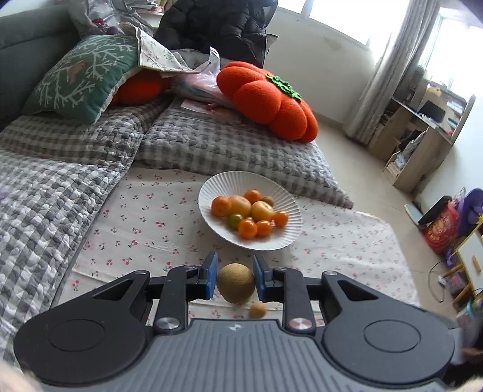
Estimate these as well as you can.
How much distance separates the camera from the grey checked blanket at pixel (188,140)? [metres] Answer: 0.509 m
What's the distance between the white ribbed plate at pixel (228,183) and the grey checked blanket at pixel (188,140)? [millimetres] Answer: 143 mm
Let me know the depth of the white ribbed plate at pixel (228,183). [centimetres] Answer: 48.7 cm
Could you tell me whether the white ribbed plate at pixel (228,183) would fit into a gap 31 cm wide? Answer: Yes
